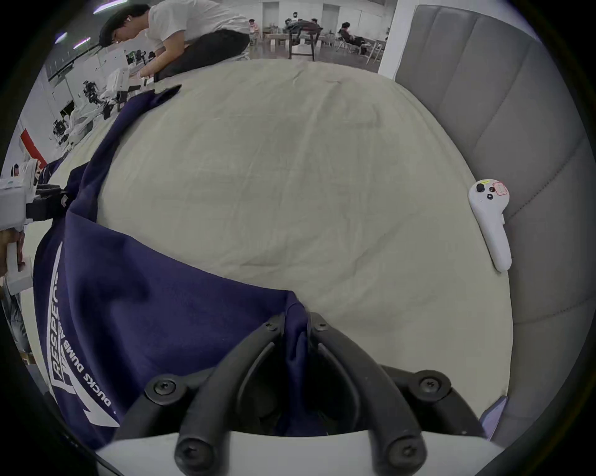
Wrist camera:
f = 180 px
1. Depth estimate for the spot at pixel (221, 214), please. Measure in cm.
13.0
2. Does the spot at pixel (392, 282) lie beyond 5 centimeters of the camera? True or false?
True
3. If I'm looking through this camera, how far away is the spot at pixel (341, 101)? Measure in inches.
9.0
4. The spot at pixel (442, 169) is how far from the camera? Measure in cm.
18.1
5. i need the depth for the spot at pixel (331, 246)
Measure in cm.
12.5
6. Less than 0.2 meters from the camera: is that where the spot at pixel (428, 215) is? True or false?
True
